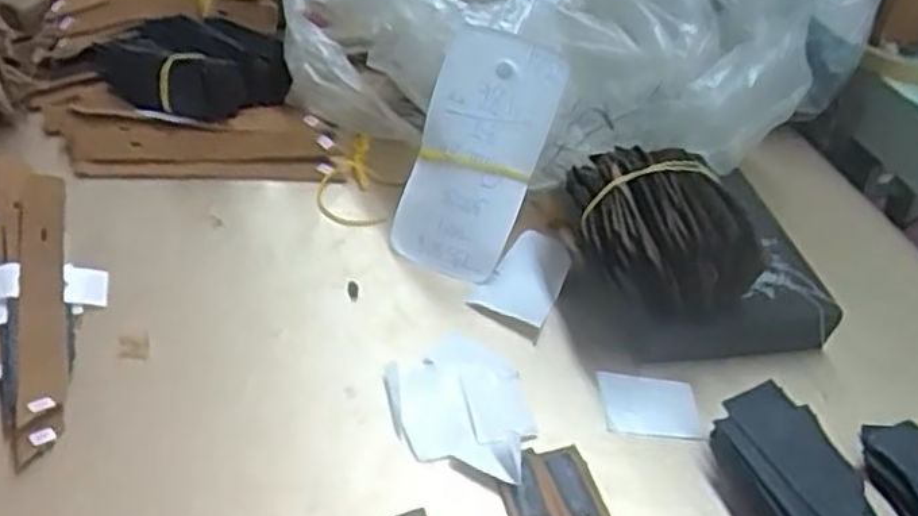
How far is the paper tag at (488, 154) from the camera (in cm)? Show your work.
Edges: (516, 36), (430, 270)
Physical size ≈ 10.6 cm
Size in the image = √((516 − 430)² + (270 − 36)²) = 249 px
Focal length ≈ 880 px
Depth = focal length × physical size / size in the image = 880 × 10.6 / 249 = 37.5 cm
